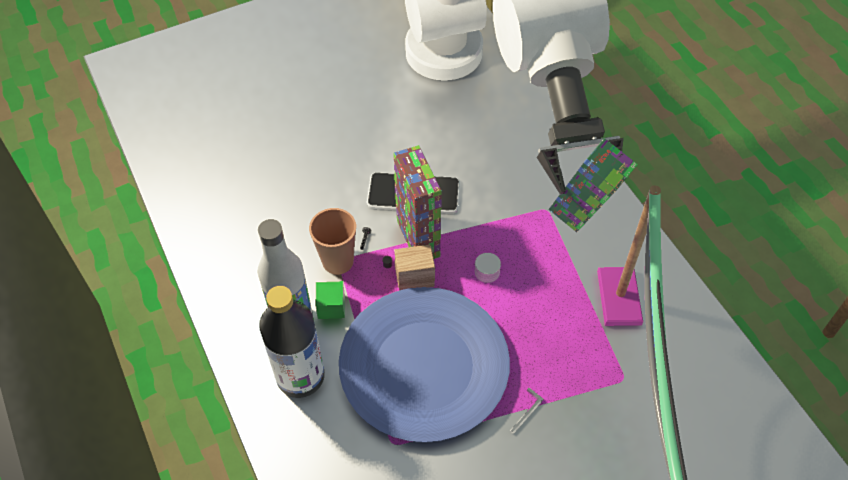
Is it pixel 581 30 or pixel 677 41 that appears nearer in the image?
pixel 581 30

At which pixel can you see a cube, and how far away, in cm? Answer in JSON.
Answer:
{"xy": [330, 300], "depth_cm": 129.6}

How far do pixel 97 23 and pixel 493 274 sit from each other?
1.889m

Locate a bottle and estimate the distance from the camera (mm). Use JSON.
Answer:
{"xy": [291, 344], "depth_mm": 1131}

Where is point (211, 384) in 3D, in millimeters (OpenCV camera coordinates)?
(-479, 326, 2078)

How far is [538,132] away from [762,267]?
996 millimetres

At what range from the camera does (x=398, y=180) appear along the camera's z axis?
1.307m

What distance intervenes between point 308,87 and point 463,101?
266 mm

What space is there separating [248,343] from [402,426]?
0.840ft

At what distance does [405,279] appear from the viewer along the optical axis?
132.2cm

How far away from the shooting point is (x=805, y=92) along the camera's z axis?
2565mm

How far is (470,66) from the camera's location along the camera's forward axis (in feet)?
5.166

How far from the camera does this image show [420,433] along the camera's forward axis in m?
1.208

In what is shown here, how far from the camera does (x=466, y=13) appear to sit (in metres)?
1.491

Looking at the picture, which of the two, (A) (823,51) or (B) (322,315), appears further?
(A) (823,51)

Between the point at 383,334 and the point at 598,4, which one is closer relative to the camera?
the point at 598,4

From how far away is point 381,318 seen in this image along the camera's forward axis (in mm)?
1309

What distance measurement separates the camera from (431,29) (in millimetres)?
1491

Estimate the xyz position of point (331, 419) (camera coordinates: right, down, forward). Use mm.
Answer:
(-124, 241, 1237)
